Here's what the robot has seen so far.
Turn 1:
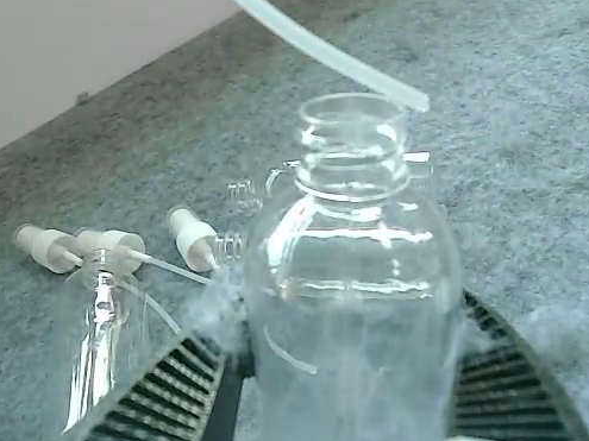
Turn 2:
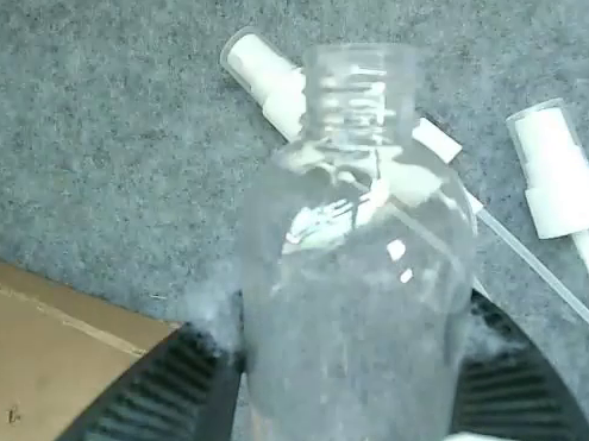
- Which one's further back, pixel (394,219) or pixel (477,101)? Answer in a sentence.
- Pixel (477,101) is farther.
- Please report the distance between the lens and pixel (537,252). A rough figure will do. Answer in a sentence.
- It's 0.18m away.
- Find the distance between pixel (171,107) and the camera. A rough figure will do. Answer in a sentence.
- The depth is 0.20m.
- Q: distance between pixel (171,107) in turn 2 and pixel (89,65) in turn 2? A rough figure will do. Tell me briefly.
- Somewhere around 0.04m.
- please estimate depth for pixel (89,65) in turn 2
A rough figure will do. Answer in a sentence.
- The depth is 0.21m.
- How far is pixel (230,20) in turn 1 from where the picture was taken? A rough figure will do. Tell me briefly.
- 0.55m from the camera.
